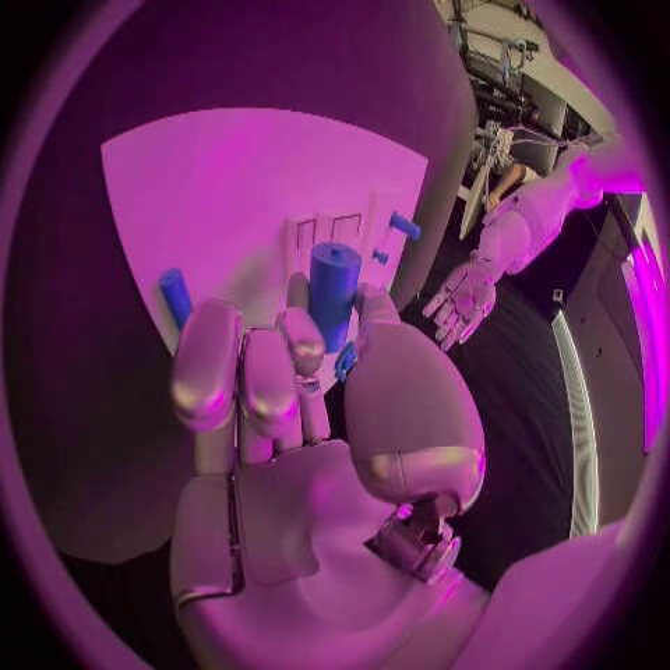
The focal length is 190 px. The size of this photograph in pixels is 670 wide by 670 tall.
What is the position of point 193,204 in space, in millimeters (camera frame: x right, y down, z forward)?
(-79, -60, 81)

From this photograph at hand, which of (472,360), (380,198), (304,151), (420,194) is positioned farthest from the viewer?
(472,360)

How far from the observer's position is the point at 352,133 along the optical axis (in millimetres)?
131

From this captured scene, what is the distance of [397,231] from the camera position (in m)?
0.279

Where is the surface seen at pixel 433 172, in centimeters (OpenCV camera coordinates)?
(20.3, -25.6, 28.6)

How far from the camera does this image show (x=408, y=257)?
40.2 centimetres

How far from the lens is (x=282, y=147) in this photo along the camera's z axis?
0.102m

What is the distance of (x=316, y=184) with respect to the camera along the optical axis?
0.452 feet

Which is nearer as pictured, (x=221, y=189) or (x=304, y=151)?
(x=221, y=189)

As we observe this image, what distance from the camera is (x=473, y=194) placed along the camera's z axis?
104.3cm

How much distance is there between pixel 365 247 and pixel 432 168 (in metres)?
0.226

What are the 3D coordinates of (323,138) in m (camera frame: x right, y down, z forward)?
(-0.006, -0.123, 0.118)

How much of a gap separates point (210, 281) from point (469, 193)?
67.64 inches

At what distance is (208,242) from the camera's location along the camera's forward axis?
0.100 m

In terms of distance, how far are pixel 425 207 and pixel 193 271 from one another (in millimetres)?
416

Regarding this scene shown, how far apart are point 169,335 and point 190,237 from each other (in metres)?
0.057

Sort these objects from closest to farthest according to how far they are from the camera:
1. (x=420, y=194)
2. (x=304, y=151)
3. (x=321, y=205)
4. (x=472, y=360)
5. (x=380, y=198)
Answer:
(x=304, y=151)
(x=321, y=205)
(x=380, y=198)
(x=420, y=194)
(x=472, y=360)

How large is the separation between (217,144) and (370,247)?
20.5 cm

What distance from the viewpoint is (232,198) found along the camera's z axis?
98mm

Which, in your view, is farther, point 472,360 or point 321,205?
point 472,360

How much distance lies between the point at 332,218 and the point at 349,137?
0.065m

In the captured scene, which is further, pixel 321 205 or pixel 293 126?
pixel 321 205

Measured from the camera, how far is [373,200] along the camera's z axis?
19.9cm
